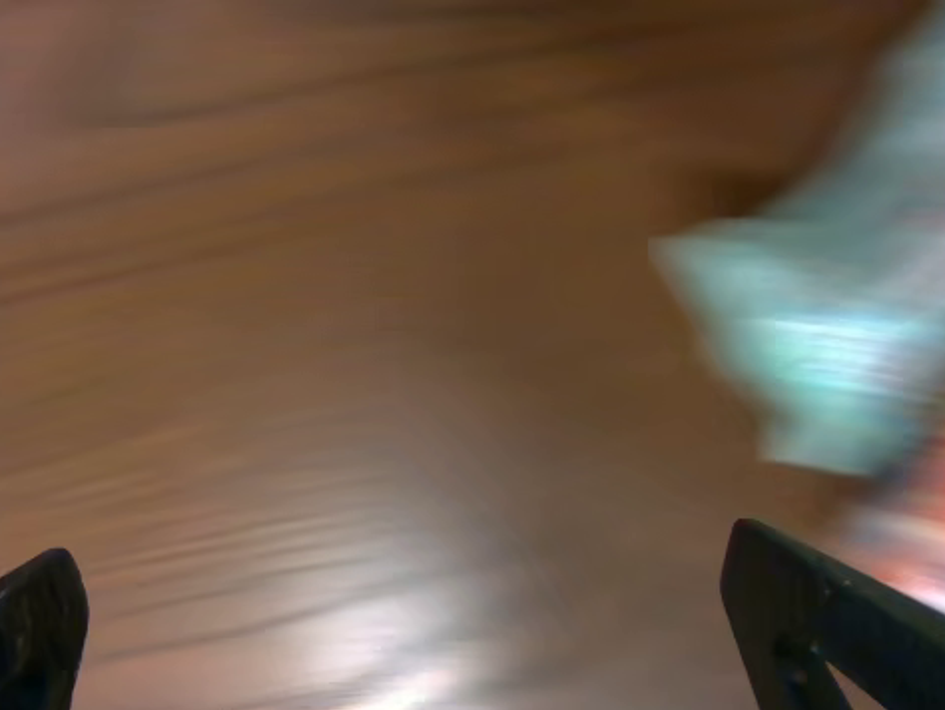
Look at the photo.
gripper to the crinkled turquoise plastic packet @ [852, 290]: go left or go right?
right

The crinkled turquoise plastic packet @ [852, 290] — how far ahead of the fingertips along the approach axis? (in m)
~0.111 m

